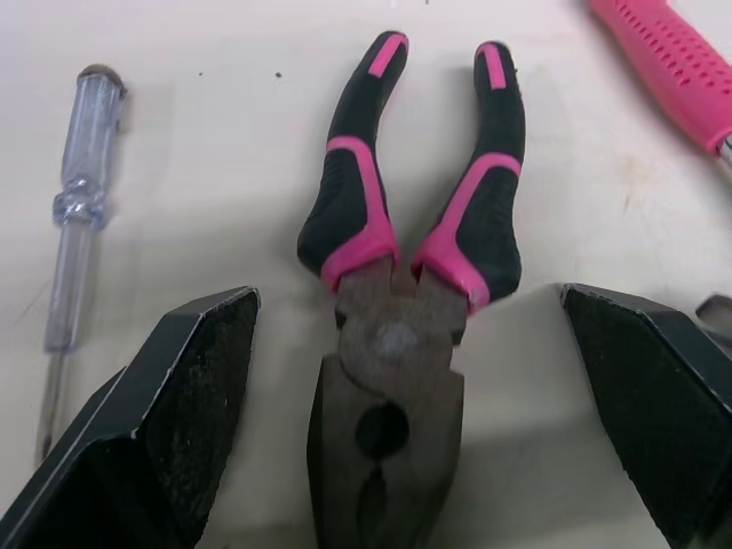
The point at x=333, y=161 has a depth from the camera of 4 inches.
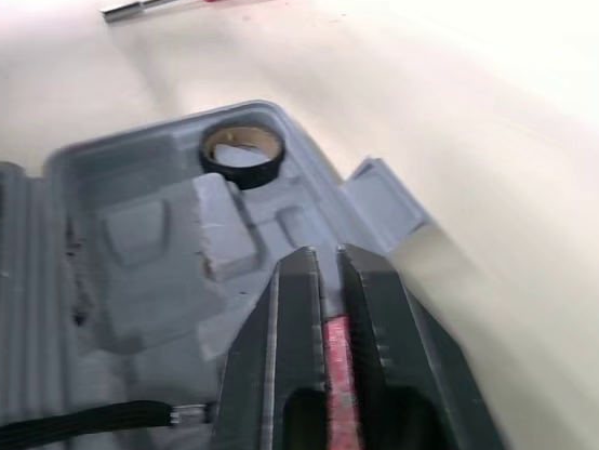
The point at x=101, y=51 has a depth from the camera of 12 inches.
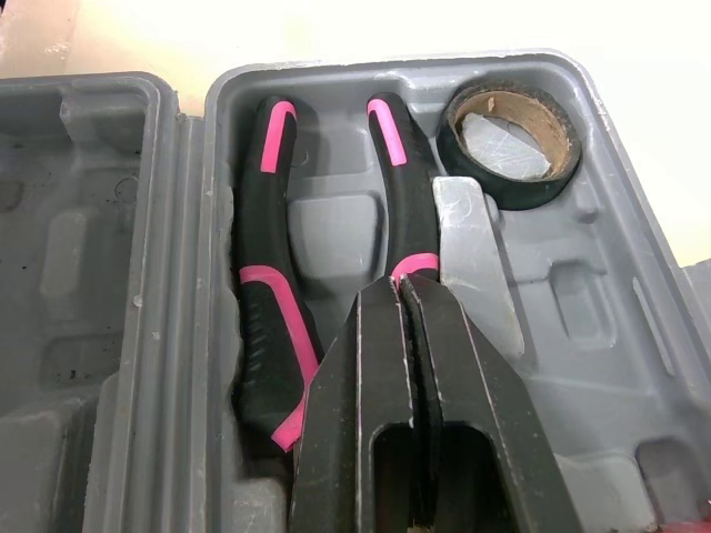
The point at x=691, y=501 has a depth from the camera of 4 inches.
